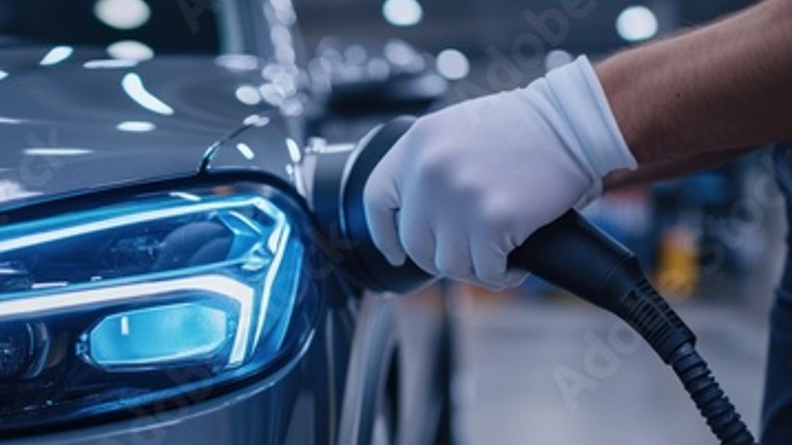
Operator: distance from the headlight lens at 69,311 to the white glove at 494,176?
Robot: 31.2cm
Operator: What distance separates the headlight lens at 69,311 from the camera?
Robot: 120.8cm
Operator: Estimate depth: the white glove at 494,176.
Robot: 128.4cm
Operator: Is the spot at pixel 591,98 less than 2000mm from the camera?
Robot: yes
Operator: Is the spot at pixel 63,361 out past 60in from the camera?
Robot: no
